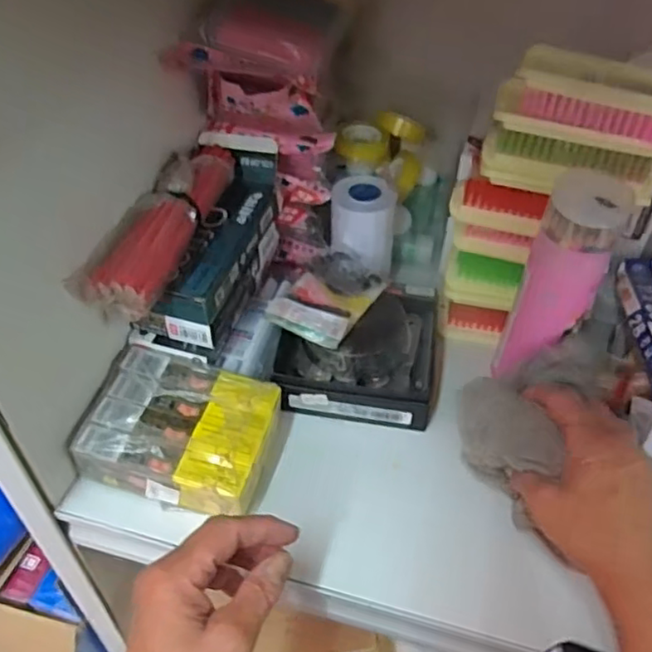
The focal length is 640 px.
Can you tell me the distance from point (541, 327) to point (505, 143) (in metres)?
0.145

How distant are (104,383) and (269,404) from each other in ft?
0.421

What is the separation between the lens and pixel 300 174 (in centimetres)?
59.3

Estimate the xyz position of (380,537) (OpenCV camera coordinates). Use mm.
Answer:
(40, 155, 471)

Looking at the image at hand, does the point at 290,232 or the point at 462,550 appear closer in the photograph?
the point at 462,550

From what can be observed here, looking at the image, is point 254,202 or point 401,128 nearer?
point 254,202

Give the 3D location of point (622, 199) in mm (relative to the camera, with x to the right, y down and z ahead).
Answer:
(201, -86, 433)

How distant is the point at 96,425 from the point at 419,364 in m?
0.261

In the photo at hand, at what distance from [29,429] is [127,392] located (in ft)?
0.250

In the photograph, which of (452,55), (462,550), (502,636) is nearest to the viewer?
(502,636)

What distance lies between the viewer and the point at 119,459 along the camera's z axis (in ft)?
1.500

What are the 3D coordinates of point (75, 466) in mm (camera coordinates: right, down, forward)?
(-188, 106, 482)

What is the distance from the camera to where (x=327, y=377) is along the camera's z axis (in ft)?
1.726

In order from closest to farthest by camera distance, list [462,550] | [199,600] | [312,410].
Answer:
1. [199,600]
2. [462,550]
3. [312,410]

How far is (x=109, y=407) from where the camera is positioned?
47.8 centimetres

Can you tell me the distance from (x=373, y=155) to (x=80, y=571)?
1.521ft

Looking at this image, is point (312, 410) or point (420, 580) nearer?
point (420, 580)

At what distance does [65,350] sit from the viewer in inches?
18.07

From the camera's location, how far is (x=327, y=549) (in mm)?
457

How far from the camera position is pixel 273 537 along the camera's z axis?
1.243 ft

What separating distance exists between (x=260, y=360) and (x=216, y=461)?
4.59 inches

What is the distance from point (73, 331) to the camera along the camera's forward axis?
0.465 metres

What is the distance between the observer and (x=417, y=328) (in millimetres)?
575
